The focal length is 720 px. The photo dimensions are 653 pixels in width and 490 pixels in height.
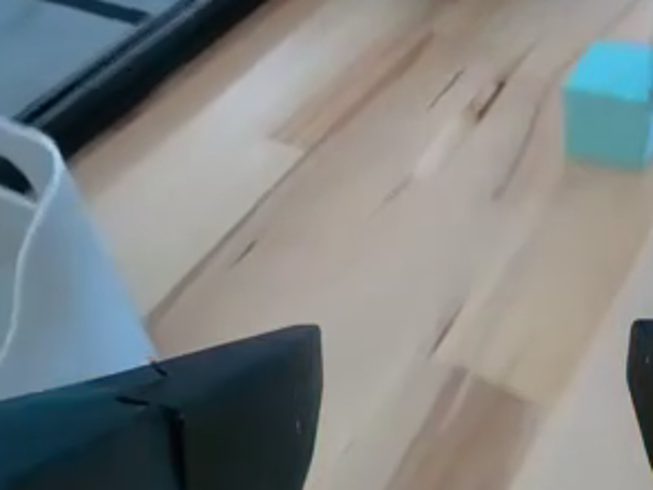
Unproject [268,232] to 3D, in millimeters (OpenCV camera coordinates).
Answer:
(-20, -4, 260)

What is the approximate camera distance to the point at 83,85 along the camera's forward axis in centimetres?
32.2

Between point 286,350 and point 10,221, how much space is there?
0.552 ft

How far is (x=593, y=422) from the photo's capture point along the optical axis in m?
0.185

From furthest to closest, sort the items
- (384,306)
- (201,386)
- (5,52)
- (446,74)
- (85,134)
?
(5,52)
(85,134)
(446,74)
(384,306)
(201,386)

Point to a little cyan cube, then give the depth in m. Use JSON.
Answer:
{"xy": [616, 103], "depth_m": 0.224}

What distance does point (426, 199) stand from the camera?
25.3 centimetres

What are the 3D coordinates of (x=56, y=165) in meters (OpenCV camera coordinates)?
(-0.060, -0.018, 0.170)

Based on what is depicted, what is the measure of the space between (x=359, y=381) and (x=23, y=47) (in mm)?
2264

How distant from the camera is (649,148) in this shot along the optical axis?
23.1 centimetres

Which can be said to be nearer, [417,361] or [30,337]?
[30,337]

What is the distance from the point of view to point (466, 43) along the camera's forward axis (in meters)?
0.311

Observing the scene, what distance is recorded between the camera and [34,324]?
0.168m

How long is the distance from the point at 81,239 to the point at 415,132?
142 millimetres

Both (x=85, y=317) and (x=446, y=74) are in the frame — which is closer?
(x=85, y=317)

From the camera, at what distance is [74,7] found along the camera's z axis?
2.304 metres

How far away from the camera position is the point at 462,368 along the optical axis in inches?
8.07

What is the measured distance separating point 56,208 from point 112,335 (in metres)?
0.043
